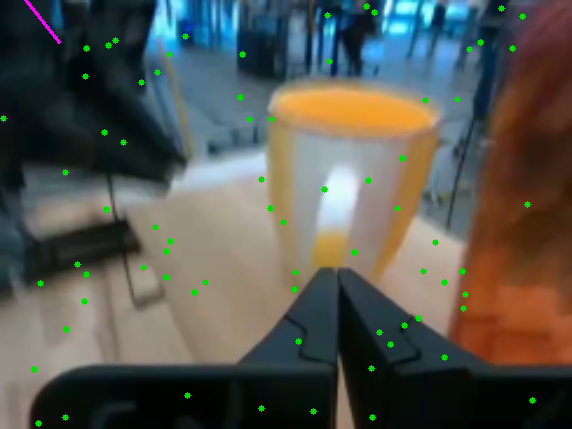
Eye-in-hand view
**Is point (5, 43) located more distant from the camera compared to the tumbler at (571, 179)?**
yep

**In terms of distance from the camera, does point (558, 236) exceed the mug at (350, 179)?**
nope

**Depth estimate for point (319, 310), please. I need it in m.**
0.078 meters

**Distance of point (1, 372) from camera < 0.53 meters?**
yep

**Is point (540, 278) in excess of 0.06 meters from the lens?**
yep

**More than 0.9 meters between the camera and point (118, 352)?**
nope

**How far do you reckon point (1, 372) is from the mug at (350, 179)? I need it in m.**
0.360 meters

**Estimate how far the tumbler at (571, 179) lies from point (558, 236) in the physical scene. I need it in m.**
0.021 meters

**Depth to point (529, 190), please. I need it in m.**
0.124 meters

